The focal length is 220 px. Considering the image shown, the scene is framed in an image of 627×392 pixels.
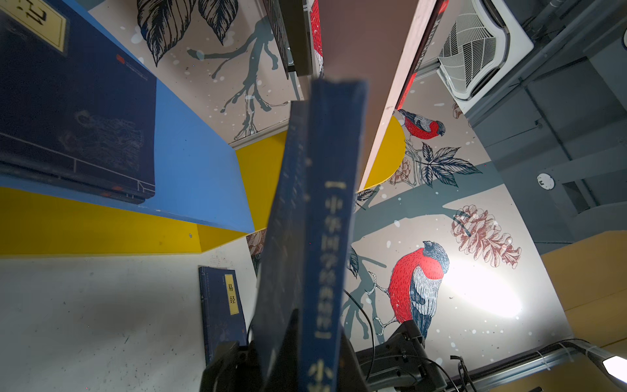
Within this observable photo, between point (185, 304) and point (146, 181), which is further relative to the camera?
point (185, 304)

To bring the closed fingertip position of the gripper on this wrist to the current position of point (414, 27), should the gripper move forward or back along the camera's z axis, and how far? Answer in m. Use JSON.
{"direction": "forward", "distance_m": 0.039}

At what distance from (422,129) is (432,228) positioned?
1.156 feet

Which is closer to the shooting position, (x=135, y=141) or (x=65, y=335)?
(x=135, y=141)

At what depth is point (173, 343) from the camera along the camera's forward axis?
367mm

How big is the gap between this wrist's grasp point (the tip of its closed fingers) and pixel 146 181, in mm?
196

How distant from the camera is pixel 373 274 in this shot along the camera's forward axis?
2.584 ft

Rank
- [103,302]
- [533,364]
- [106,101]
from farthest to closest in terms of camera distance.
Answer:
[533,364] > [103,302] > [106,101]

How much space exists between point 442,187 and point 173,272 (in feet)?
2.766

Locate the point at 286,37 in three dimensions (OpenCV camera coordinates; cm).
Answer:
(-4.7, -25.9, 39.8)

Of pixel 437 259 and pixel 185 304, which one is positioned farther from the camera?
pixel 437 259

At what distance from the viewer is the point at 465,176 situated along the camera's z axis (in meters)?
0.794

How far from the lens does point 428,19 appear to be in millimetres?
132

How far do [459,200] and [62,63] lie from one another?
37.32 inches

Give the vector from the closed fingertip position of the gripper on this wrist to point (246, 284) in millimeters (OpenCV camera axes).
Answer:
(-207, 222, 598)

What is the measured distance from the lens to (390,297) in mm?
771

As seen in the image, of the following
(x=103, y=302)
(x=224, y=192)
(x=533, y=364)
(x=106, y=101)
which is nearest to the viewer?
(x=106, y=101)

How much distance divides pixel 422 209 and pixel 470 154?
0.263 metres

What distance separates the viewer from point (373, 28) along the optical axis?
0.591ft

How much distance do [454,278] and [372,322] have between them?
31.3 cm

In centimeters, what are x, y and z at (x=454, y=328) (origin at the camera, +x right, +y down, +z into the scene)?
(47.5, 43.1, 74.0)

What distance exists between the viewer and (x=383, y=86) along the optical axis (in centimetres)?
19.4

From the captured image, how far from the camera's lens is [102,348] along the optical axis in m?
0.271

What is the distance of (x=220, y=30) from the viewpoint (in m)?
0.512

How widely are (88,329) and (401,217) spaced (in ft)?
2.639

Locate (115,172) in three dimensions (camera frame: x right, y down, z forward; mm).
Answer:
(-157, -14, 175)

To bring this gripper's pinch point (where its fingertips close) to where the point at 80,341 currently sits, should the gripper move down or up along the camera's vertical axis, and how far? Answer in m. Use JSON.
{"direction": "down", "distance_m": 0.110}
